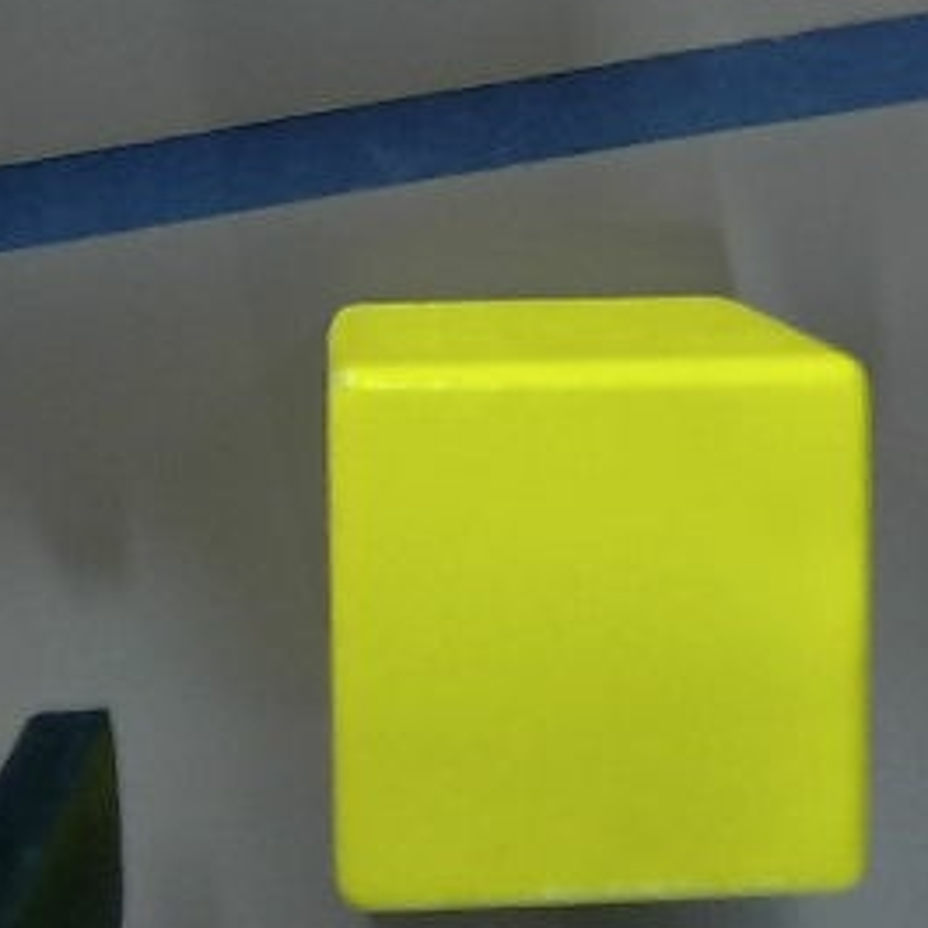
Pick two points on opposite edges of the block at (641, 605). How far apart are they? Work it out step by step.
Real size ≈ 4.8 cm
Edge pixels: (330, 605), (870, 605)
Apparent size = 870 - 330 = 540 px
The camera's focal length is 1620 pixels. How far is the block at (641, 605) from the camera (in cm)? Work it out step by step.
Distance from the camera = focal length × real size / apparent size = 1620 × 4.8 / 540 = 14.4 cm
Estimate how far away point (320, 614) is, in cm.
19.0
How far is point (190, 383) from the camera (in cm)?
18.7
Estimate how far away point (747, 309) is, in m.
0.19
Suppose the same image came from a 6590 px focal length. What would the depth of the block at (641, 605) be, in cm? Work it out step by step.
Distance from the camera = focal length × real size / apparent size = 6590 × 4.8 / 540 = 58.6 cm
